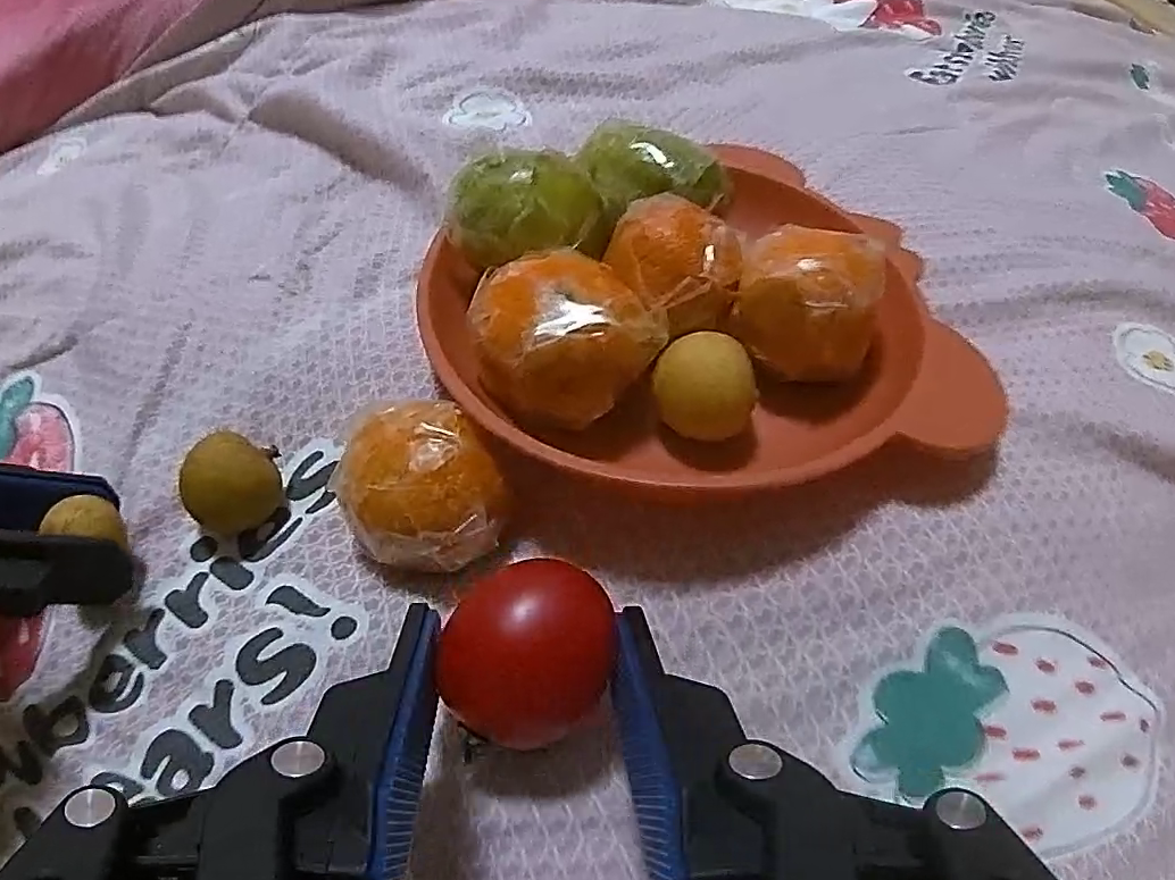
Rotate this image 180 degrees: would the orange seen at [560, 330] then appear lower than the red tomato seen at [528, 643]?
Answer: yes
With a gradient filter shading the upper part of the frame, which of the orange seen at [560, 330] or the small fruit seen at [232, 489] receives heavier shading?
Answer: the orange
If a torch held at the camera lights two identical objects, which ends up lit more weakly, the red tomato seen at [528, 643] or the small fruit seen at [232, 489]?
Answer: the small fruit
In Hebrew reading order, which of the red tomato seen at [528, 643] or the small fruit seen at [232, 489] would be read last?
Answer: the small fruit
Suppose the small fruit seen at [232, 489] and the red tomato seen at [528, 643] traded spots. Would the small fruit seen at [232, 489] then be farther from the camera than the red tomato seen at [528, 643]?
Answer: no
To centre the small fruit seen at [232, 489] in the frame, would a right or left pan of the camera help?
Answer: left
